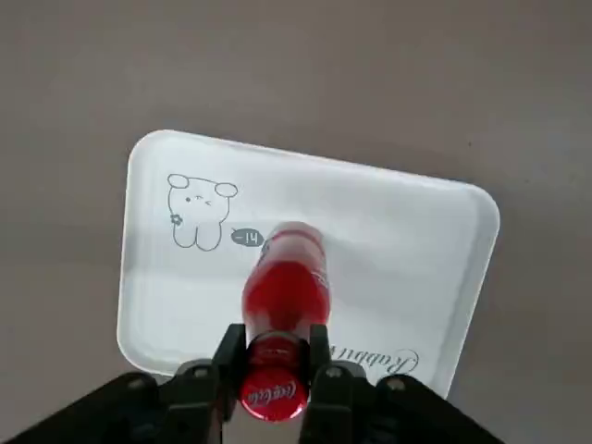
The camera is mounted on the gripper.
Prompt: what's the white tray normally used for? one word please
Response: serving

Prompt: What's the z-distance of the Coca-Cola bottle at 282,296 from the camera? Report lengths in cm.
Response: 17.8 centimetres.

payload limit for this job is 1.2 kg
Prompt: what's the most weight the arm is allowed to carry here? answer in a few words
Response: 1.2 kg at most

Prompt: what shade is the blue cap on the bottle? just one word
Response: red

Prompt: Which is nearer in depth, point 392,332 or point 505,56?
Response: Point 505,56.

Prompt: Can you measure the Coca-Cola bottle at 282,296 to point 112,303? Report lengths in cm.
Response: 22.7 centimetres.

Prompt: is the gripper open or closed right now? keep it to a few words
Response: closed around the bottle

Prompt: Could you estimate how far point 85,427 is from the camera? Report lengths in cm.
Response: 8.6 centimetres.

